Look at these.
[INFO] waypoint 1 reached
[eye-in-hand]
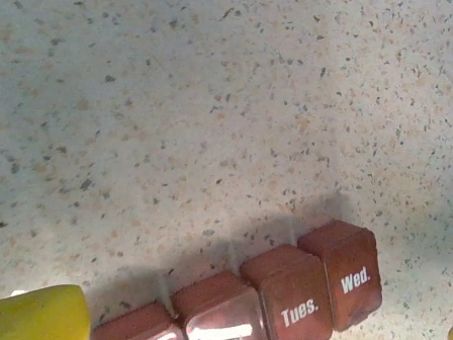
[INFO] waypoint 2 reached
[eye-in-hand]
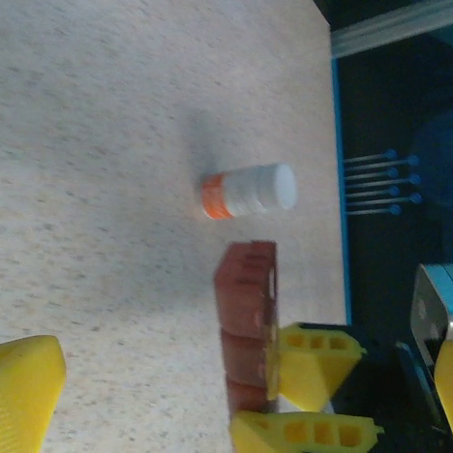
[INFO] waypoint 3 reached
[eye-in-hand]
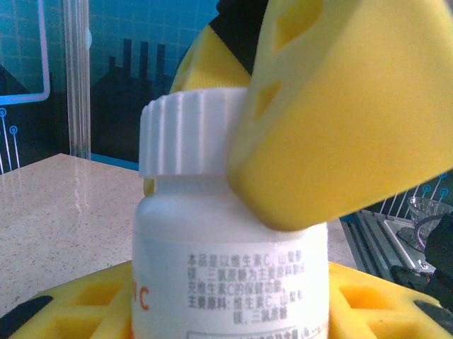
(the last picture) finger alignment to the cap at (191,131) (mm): left 7, then up 57
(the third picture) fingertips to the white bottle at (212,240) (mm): left 3, then up 43, then back 33
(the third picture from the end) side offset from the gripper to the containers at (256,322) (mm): left 9
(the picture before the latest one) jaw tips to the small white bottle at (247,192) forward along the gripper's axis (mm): 231
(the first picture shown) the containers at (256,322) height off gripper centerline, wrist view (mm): down 42
